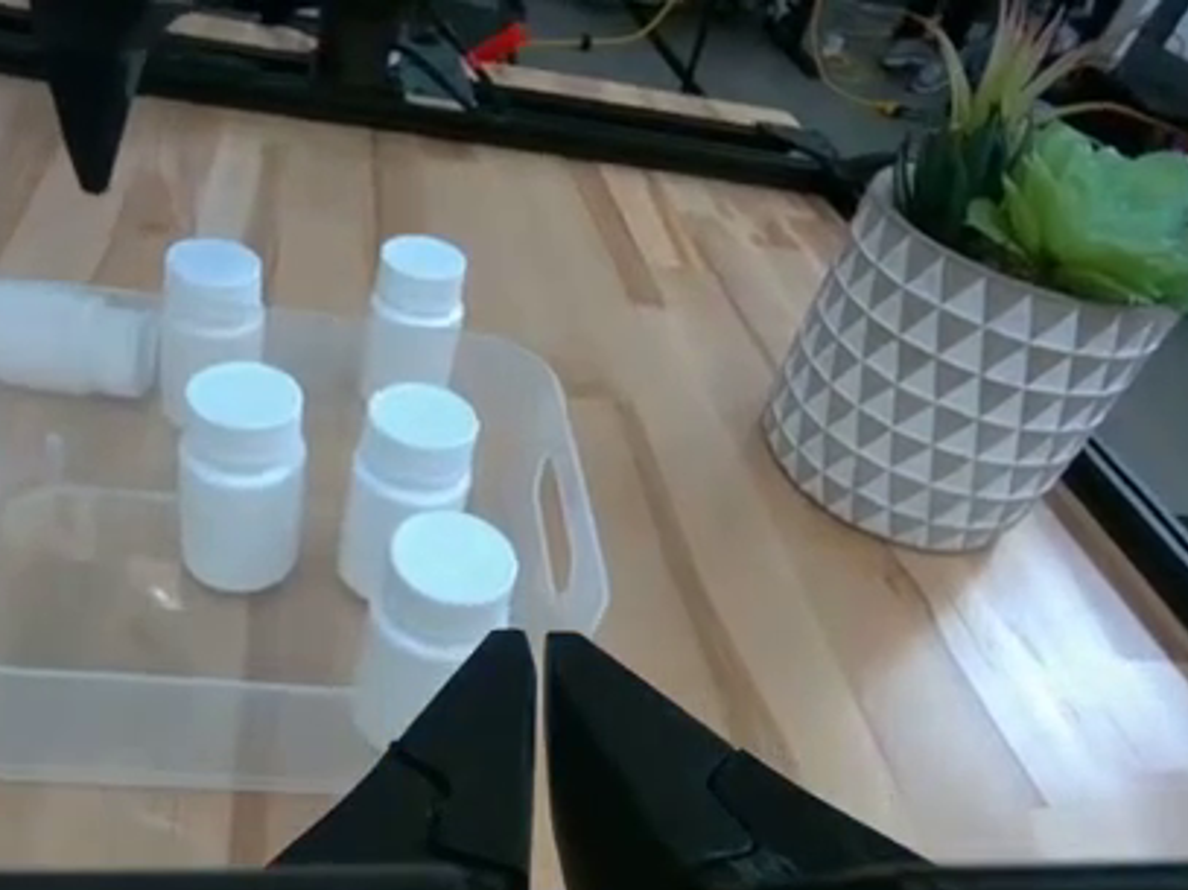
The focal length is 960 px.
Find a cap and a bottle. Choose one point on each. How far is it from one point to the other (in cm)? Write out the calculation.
Cap: at (424, 421), depth ≈ 29.9 cm
Bottle: at (243, 436), depth ≈ 28.2 cm
Difference in the image plane ≈ 5.3 cm
Depth difference = 29.9 - 28.2 = 1.7 cm
Straight-line distance = sqrt(difference in the image plane^2 + depth difference^2) = sqrt(5.3^2 + 1.7^2) = 5.6 cm
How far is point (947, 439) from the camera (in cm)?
38.4
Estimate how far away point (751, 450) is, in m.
0.458
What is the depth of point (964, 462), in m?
0.388
